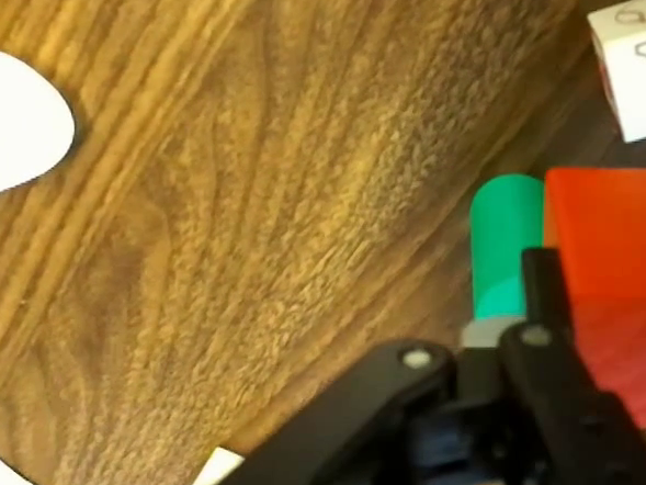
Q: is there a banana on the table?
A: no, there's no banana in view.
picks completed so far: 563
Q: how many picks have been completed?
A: 563 picks
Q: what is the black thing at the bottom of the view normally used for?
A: gripping and picking things up
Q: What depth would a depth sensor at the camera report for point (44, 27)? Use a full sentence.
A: Point (44, 27) has a depth from the camera of 251 mm.
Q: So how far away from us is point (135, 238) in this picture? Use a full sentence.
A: From where the picture was taken, point (135, 238) is about 286 mm away.
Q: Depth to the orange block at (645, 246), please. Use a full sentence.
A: The distance between the lens and the orange block at (645, 246) is 145 mm.
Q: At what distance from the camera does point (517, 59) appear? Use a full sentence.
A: The depth at point (517, 59) is 233 mm.
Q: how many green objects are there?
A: there is one green object.
